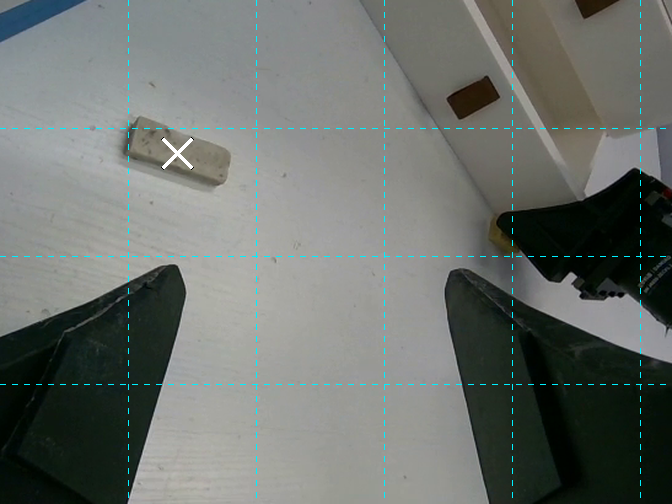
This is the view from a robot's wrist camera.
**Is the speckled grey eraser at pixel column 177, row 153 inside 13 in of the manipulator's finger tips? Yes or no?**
Yes

